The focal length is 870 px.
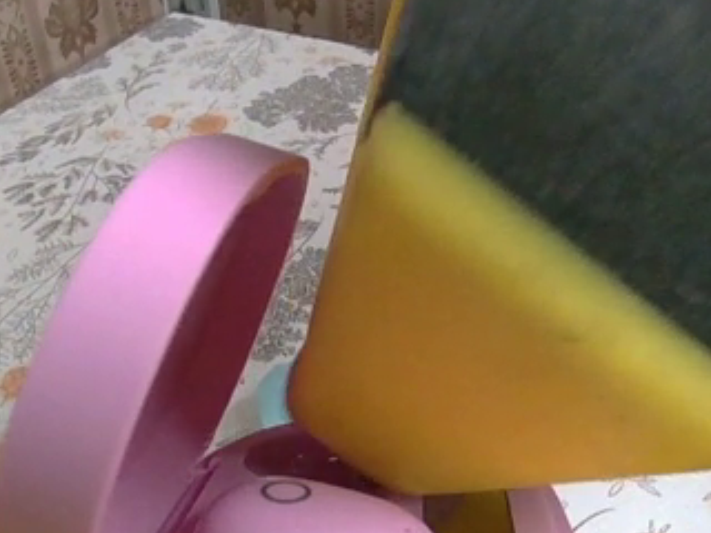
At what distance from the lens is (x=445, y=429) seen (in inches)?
2.76

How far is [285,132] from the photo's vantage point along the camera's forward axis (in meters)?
0.64

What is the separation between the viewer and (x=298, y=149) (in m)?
0.62

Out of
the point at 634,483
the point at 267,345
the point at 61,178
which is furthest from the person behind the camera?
the point at 61,178

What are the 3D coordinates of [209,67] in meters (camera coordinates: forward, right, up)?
(0.733, -0.124, 0.168)

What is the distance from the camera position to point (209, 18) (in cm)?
87.8

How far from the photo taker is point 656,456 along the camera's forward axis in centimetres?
6.1

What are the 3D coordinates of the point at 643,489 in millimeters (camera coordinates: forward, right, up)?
(382, 127, -98)

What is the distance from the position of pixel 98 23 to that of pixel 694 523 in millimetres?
671

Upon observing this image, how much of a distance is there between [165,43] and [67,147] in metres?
0.19

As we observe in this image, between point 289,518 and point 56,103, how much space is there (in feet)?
2.23

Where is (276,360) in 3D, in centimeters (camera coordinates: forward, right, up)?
(44.8, -4.1, -4.9)

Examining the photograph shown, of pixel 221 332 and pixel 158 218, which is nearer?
pixel 158 218

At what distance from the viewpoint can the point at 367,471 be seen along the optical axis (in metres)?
0.08

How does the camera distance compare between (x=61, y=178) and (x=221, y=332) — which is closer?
(x=221, y=332)

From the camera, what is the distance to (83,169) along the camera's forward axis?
0.61 m

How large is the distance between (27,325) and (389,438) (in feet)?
1.45

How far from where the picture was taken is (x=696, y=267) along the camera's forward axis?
5.3 centimetres

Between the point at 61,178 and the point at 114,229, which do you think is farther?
the point at 61,178

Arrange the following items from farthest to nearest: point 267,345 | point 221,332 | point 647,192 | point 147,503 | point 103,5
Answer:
point 103,5 → point 267,345 → point 221,332 → point 147,503 → point 647,192

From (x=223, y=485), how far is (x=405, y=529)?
0.083 feet

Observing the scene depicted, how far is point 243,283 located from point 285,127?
564 mm

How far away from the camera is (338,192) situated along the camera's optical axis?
577 millimetres
